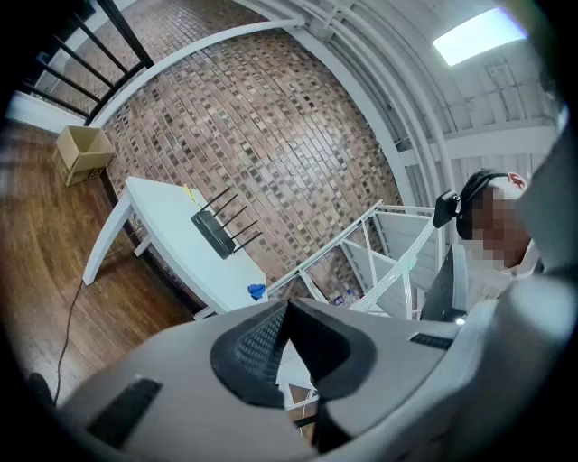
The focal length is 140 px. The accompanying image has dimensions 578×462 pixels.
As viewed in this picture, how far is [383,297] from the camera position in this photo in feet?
3.262

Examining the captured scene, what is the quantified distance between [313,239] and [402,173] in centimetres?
137.6

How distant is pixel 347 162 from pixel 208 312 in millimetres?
1778

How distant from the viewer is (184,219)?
495 millimetres

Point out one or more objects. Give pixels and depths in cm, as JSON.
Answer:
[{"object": "router", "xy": [215, 235], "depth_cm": 58.2}]

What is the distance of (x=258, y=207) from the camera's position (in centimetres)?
98.3

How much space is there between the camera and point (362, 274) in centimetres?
120.2

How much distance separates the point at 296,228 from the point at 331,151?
2.399 ft

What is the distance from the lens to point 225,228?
916 millimetres

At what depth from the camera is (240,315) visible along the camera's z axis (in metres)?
0.075

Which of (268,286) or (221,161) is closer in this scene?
(221,161)

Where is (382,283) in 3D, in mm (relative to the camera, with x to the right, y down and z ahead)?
(453, 263, 561)

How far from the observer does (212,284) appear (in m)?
0.421

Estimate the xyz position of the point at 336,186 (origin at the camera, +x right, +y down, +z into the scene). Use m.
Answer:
(0.405, -0.371, 1.103)

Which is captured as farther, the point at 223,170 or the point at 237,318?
the point at 223,170

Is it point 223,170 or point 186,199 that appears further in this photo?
point 223,170

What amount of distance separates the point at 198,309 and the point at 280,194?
4.168ft

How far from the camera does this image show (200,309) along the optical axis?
102.7 cm
